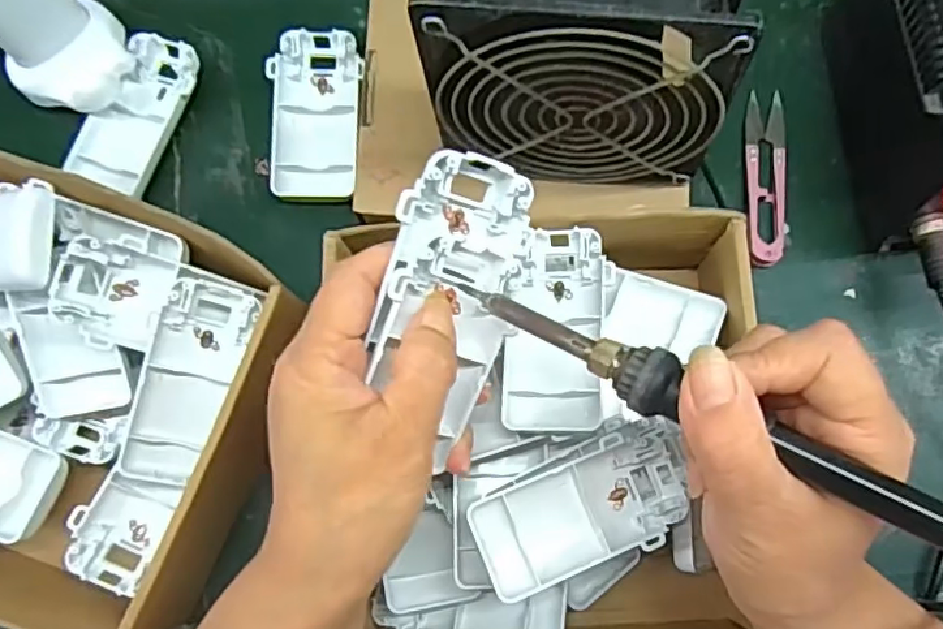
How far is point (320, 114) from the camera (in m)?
0.393
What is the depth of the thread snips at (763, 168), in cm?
41.0
